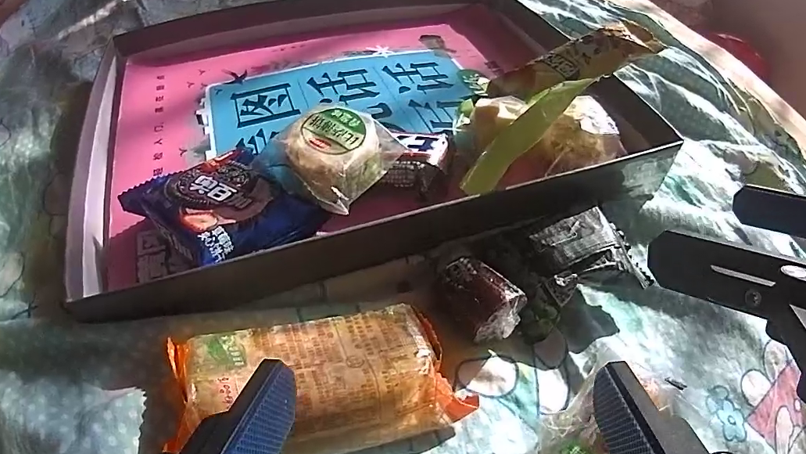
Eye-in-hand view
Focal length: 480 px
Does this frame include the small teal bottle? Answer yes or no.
No
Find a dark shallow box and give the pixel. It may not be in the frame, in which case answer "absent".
(x=374, y=244)
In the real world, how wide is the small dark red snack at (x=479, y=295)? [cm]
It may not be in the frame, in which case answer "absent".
3.7 cm
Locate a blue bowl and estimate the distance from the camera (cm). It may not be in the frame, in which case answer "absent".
absent
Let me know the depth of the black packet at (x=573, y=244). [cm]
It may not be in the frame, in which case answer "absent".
20.3 cm
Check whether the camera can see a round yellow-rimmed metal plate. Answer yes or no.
No
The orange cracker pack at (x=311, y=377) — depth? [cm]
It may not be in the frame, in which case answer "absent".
14.3 cm
